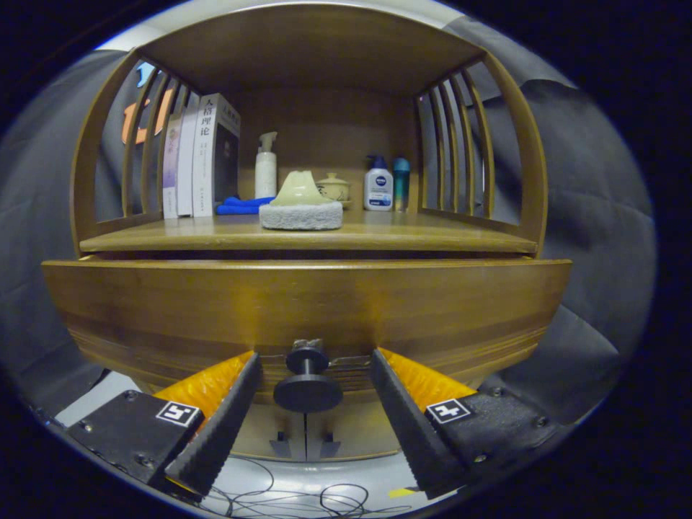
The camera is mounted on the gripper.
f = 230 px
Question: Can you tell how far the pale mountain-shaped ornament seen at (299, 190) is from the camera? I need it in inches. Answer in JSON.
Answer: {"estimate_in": 7.1}

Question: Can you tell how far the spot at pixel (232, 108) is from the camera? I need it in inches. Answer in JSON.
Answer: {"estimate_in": 13.2}

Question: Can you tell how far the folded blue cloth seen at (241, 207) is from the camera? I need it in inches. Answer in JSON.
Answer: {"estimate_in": 13.3}

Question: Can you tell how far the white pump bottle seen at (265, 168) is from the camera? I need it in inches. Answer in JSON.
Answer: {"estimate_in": 16.4}

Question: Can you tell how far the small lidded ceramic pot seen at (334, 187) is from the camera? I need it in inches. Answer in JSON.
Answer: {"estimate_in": 16.6}

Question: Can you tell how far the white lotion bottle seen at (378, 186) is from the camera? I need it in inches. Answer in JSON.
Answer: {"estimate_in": 18.7}

